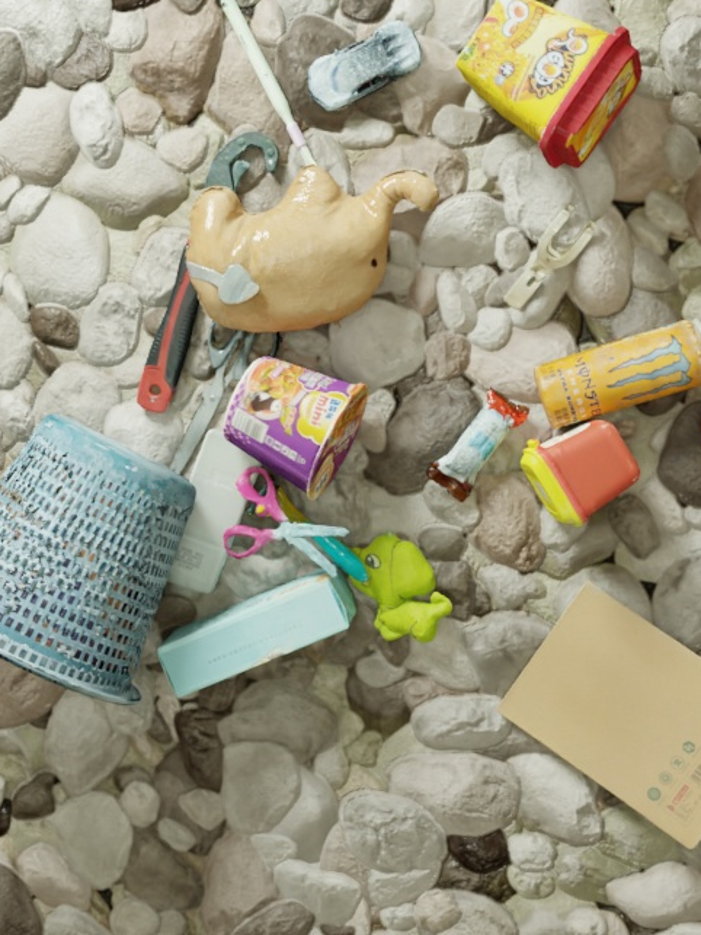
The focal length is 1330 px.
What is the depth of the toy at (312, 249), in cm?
116.7
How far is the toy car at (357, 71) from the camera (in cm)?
117.3
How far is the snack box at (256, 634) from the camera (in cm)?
120.3
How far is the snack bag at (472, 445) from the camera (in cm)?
118.7
